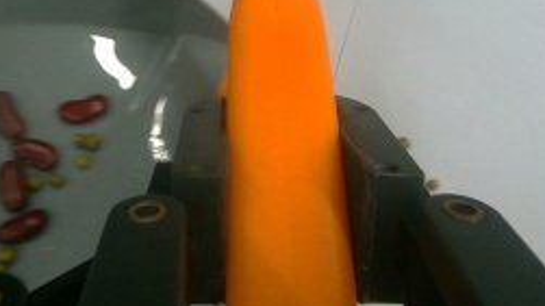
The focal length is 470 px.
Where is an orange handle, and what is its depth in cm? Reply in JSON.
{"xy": [289, 289], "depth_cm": 7.5}
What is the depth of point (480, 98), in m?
0.180
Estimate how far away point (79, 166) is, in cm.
15.2
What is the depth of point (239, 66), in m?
0.097
